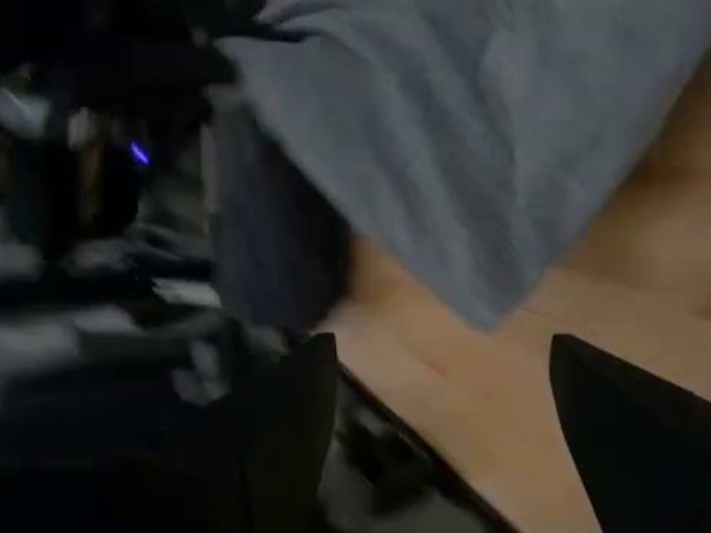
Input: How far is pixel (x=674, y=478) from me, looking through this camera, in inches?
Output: 2.4 inches
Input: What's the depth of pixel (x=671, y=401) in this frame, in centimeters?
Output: 6.8 centimeters
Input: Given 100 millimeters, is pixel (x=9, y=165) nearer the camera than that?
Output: no
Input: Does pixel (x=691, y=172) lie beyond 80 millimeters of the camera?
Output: yes
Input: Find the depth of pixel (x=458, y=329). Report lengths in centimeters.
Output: 28.3 centimeters
